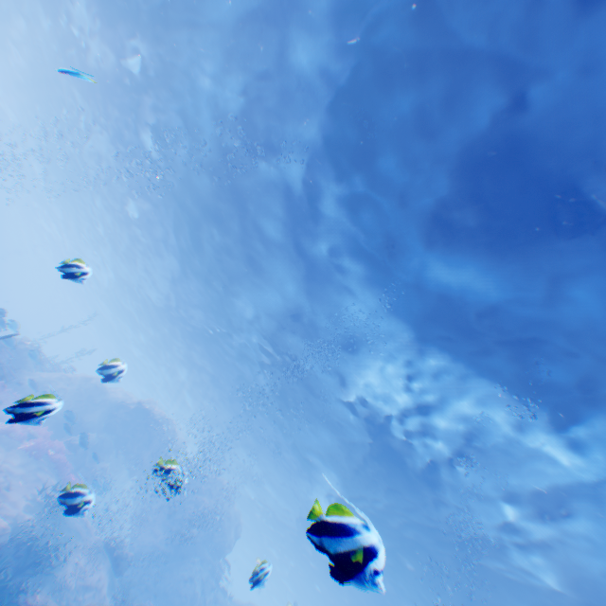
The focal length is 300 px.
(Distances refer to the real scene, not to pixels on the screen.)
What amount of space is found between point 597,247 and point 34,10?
3334cm

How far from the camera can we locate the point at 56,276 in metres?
60.9

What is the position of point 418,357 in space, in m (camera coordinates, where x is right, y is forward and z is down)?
(4.20, 10.96, 1.97)

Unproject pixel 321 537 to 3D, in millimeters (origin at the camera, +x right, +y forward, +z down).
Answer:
(132, 2174, 1681)

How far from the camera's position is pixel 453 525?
1329 cm

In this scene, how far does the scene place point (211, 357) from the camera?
23.9m

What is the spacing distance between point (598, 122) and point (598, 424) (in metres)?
7.37

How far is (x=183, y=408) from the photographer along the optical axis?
3606 centimetres

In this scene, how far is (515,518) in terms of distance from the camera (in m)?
11.0

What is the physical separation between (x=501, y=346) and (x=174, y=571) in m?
24.6

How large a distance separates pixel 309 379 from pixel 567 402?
34.6 feet

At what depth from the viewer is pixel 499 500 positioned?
1113 cm

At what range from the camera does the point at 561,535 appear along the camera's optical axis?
1003 centimetres

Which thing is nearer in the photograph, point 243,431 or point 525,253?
point 525,253

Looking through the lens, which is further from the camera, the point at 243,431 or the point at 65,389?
the point at 243,431

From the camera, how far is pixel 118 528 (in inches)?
1302

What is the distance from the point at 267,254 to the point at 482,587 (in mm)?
18003

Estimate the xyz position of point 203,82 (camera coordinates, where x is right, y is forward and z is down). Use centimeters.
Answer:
(-416, 1262, -917)

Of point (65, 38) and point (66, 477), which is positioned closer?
point (66, 477)

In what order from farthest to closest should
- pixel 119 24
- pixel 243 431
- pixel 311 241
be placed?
1. pixel 243 431
2. pixel 119 24
3. pixel 311 241

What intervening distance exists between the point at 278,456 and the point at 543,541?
1641 cm

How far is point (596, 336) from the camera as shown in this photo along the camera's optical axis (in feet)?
24.1

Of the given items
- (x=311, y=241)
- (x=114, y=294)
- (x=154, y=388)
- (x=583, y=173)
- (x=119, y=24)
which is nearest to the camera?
(x=583, y=173)
